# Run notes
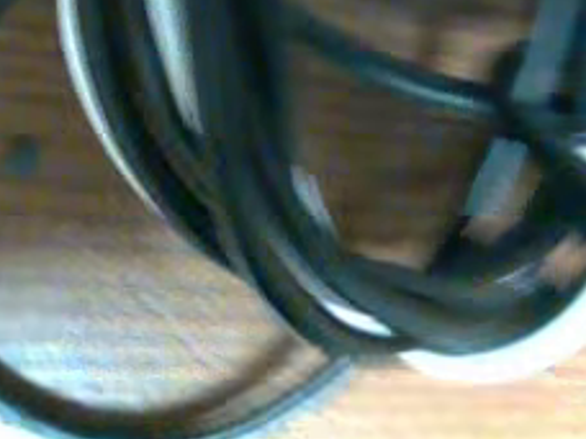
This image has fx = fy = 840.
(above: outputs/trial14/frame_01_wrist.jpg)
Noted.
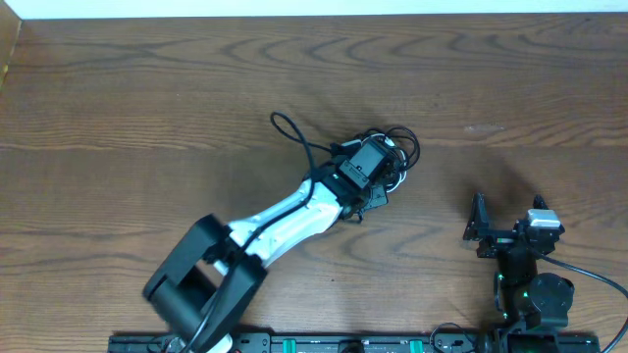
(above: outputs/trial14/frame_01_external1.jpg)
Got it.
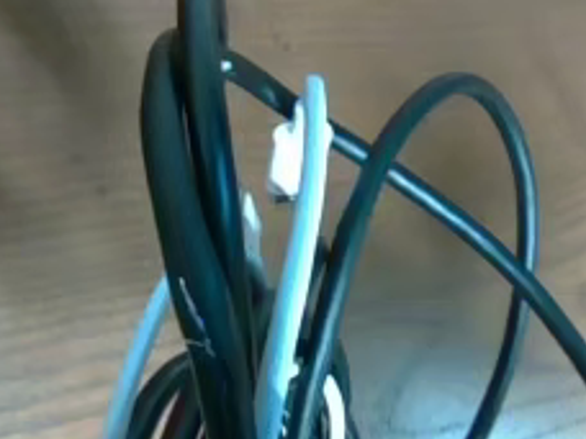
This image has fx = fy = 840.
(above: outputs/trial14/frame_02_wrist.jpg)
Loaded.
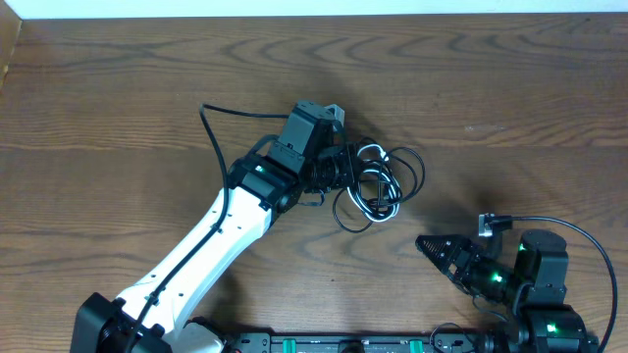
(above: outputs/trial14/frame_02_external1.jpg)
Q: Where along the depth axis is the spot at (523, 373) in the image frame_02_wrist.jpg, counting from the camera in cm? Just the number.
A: 45.5
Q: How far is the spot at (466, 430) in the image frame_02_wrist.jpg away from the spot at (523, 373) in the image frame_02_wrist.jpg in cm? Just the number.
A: 5.3
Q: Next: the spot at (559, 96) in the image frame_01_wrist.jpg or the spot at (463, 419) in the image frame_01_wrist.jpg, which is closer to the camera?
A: spot at (559, 96) in the image frame_01_wrist.jpg
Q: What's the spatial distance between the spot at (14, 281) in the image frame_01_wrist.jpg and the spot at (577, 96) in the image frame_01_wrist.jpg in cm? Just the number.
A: 8.5
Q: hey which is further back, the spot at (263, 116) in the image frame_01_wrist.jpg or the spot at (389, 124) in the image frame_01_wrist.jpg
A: spot at (389, 124) in the image frame_01_wrist.jpg
